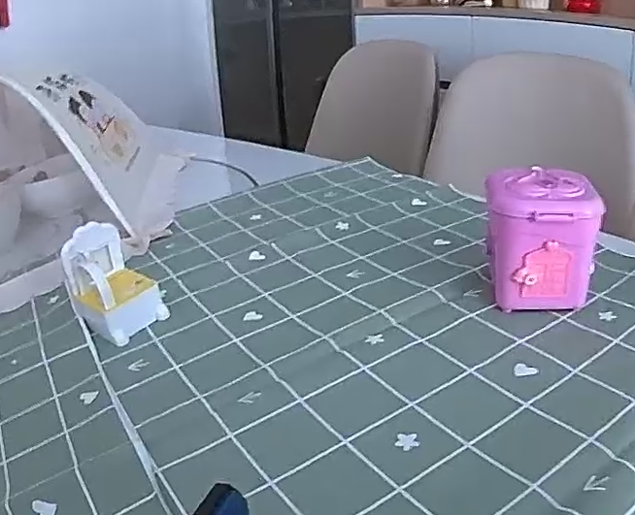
What's farther from the viewpoint: the green checked tablecloth at pixel x=367, y=417 or the small white-and-yellow toy chair at pixel x=115, y=291? Tell me briefly. Answer: The small white-and-yellow toy chair, it's more distant.
At what distance from the camera does the pink toy box at pixel x=542, y=242 appear? Tell me briefly. Answer: The camera is 39.6 centimeters from the pink toy box at pixel x=542, y=242.
Of the spot at x=516, y=474 and the spot at x=174, y=299, which one is farther from the camera? Tell me briefly. Answer: The spot at x=174, y=299, it's more distant.
